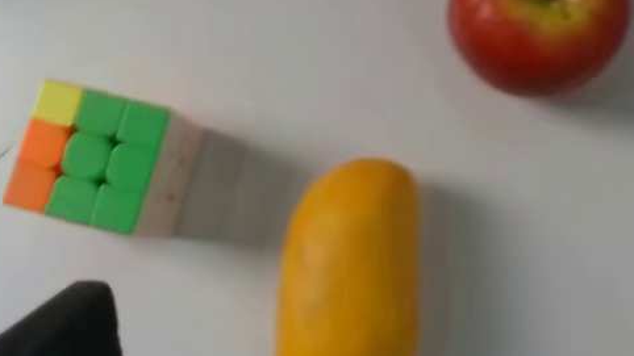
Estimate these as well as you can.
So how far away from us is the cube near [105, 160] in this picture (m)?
Approx. 0.345 m

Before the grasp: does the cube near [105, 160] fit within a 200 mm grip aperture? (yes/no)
Yes

